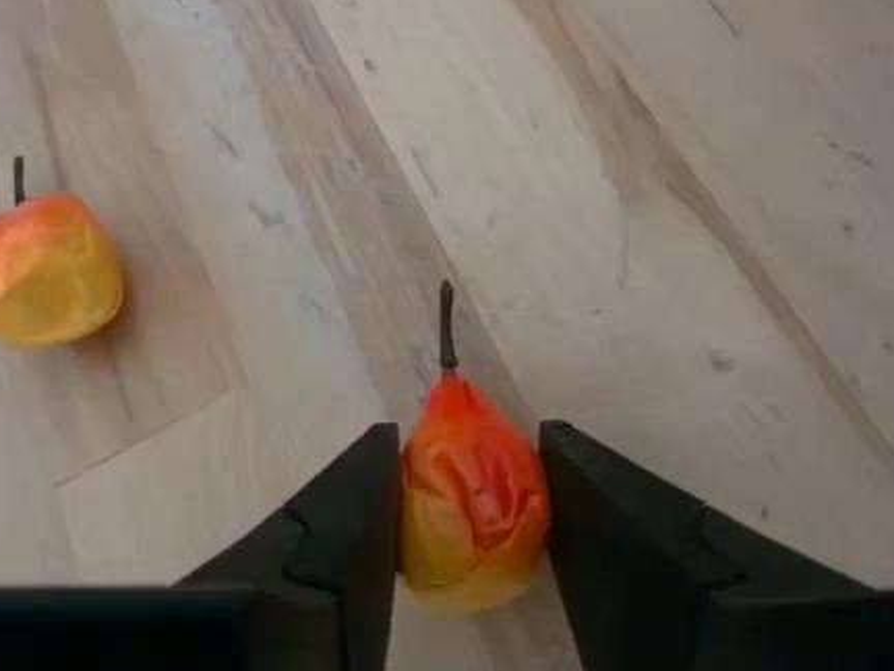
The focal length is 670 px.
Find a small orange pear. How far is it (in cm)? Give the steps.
Location: (464, 502)
Edge pixels: (406, 445), (533, 448)
Size in pixels = √((533 - 406)² + (448 - 445)²) = 127 px
Real size ≈ 1.9 cm
Depth = focal length · real size / size in pixels = 670 · 1.9 / 127 = 10.0 cm
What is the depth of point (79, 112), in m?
0.16
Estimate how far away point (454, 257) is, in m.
0.13
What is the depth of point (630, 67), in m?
0.13
